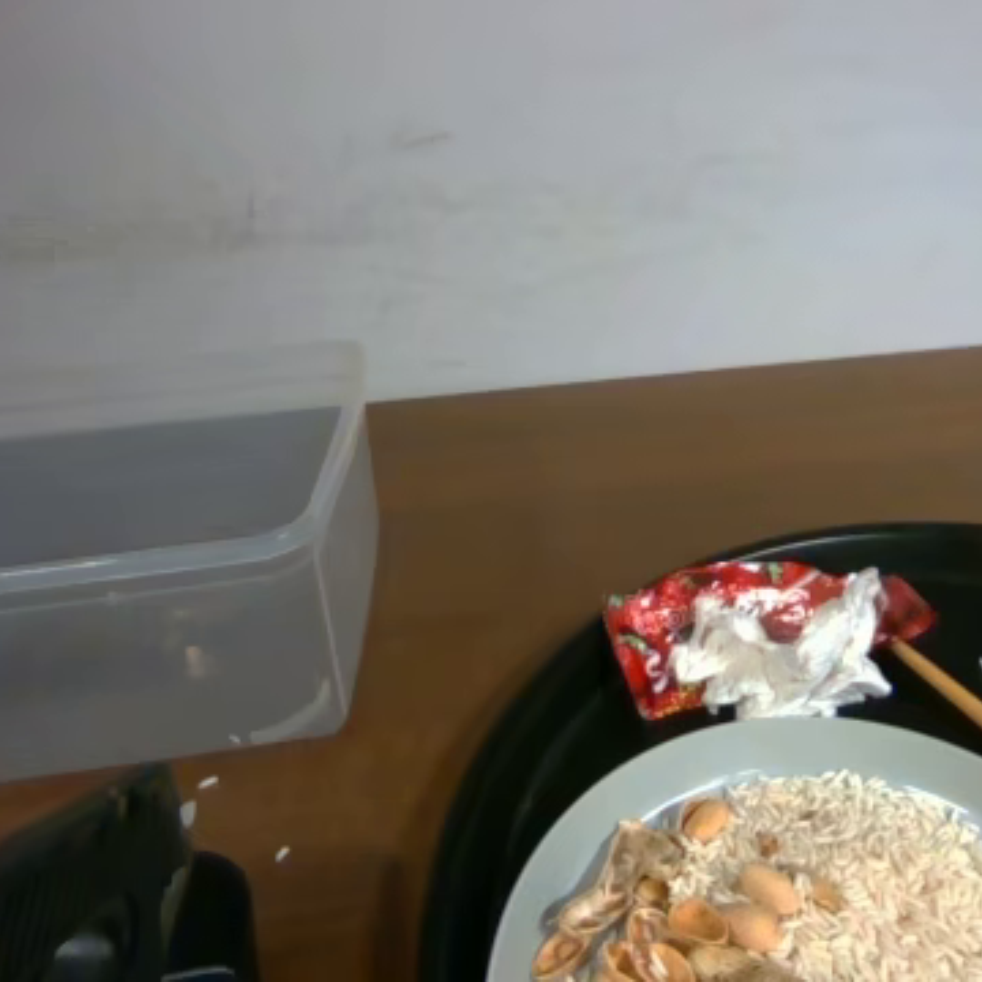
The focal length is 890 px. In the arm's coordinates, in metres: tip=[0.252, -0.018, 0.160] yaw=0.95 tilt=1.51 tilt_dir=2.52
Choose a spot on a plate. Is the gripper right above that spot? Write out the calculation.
Plate: pixel (563, 871)
Spot straight below the gripper: below the image
Offset right in the image ≈ -0.025 m
Offset up in the image ≈ 0.116 m
Image right, in the arm's axes = (cos(yaw), sin(yaw)) = (cos(0.95), sin(0.95)) = (0.582, 0.813)
Image up, in the arm's axes = (-sin(yaw), cos(yaw)) = (-0.813, 0.582)
Move = offset right * image right + offset up * image up = -0.025 * (0.582, 0.813) + 0.116 * (-0.813, 0.582) = (-0.109, 0.047) m
Target = tip + move = (0.252, -0.018) + (-0.109, 0.047) = (0.143, 0.029) m
Distance to move = sqrt((-0.109)^2 + 0.047^2) = 0.119 m
Lined up (within 0.02 m)? 0.119 >= 0.02, so no
